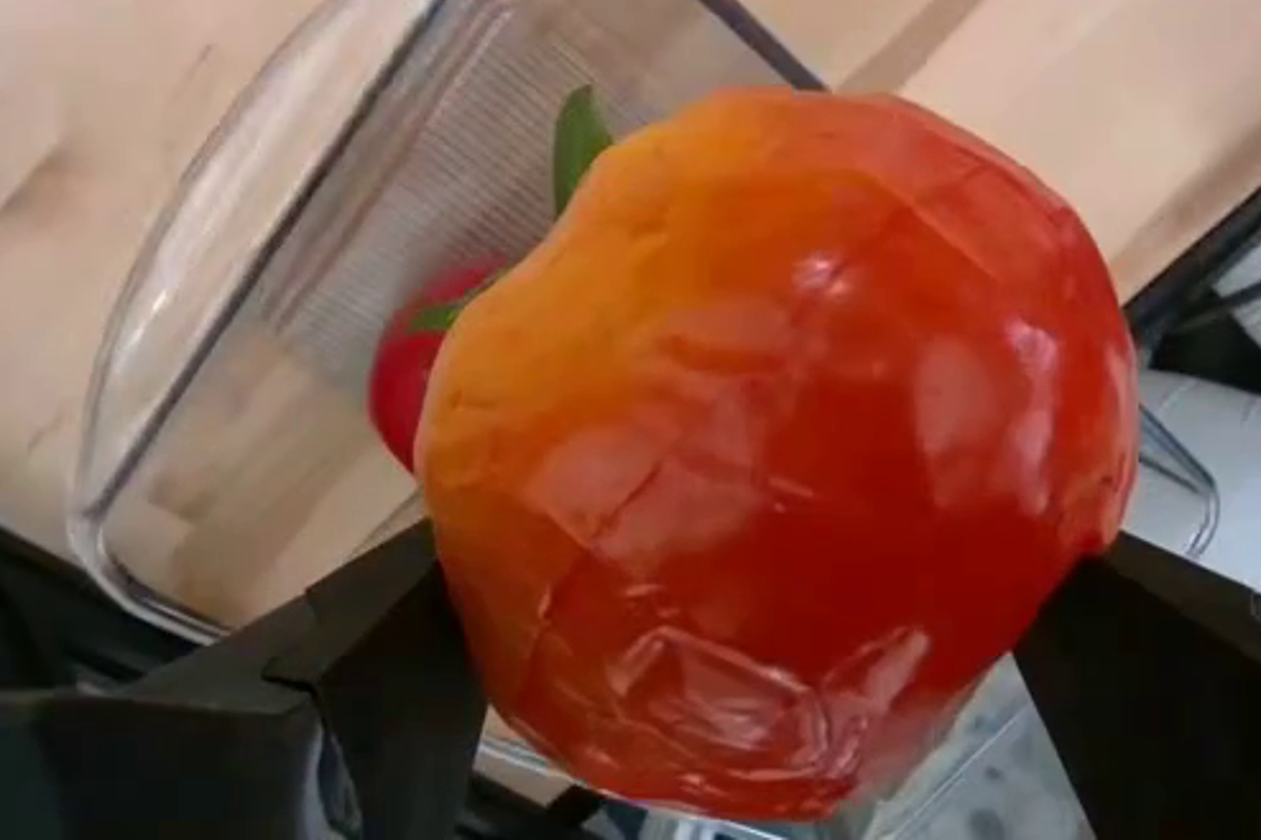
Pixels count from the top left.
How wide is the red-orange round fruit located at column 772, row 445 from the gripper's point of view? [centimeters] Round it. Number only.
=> 7
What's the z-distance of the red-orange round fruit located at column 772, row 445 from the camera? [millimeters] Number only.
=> 69
